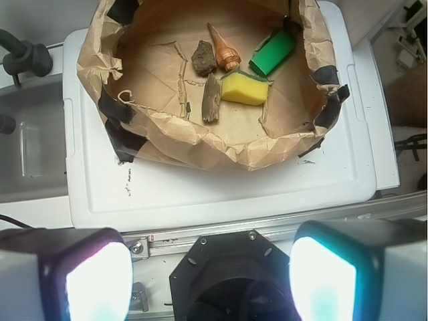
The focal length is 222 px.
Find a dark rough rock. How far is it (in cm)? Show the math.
Pixel: (204, 58)
Endpoints: (198, 41), (207, 75)
Span in the image = sqrt((207 - 198)^2 + (75 - 41)^2) = 35 px
True span ≈ 4.5 cm
Distance from the camera = focal length * true span / span in the image = 222 * 4.5 / 35 = 28.5 cm
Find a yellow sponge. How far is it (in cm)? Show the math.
Pixel: (243, 89)
Endpoints: (221, 83), (267, 91)
Span in the image = sqrt((267 - 221)^2 + (91 - 83)^2) = 47 px
True span ≈ 6.0 cm
Distance from the camera = focal length * true span / span in the image = 222 * 6.0 / 47 = 28.3 cm
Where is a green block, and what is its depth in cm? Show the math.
Pixel: (273, 53)
Endpoints: (255, 71), (289, 37)
Span in the image = sqrt((289 - 255)^2 + (71 - 37)^2) = 48 px
True span ≈ 6.5 cm
Distance from the camera = focal length * true span / span in the image = 222 * 6.5 / 48 = 30.1 cm
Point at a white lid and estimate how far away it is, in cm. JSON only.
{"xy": [201, 194], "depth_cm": 28.1}
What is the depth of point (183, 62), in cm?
30.0
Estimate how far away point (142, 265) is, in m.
0.275
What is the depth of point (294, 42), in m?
0.283
